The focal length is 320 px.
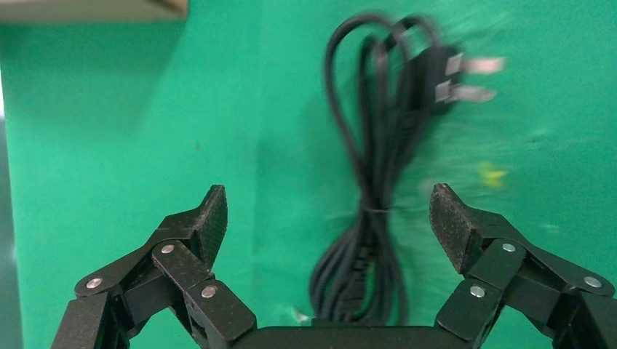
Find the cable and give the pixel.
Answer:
(371, 188)

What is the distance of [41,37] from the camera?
0.26 m
